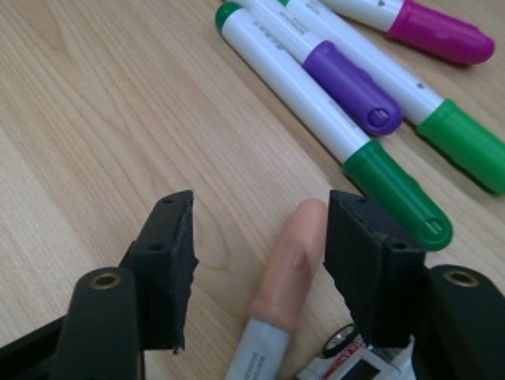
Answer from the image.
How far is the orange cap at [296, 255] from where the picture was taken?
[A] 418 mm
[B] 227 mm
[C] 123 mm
C
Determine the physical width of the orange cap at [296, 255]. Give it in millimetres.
16 mm
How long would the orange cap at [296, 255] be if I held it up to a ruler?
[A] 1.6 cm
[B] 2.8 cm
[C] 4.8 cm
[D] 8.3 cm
C
